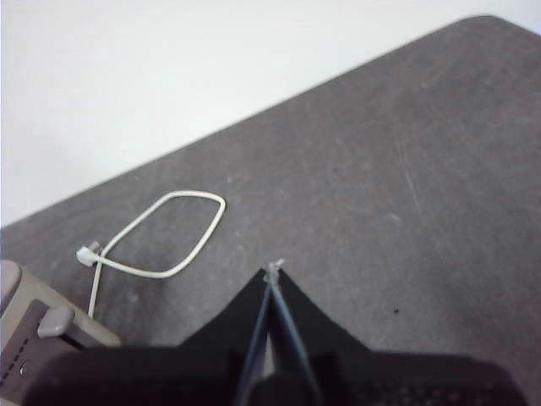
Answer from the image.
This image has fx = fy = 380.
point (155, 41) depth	66.5 centimeters
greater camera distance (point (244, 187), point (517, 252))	Point (244, 187)
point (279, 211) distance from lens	53.7 centimeters
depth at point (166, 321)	47.5 centimeters
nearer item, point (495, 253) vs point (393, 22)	Point (495, 253)
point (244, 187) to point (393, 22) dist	41.8 centimeters
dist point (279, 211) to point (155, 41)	38.6 centimeters
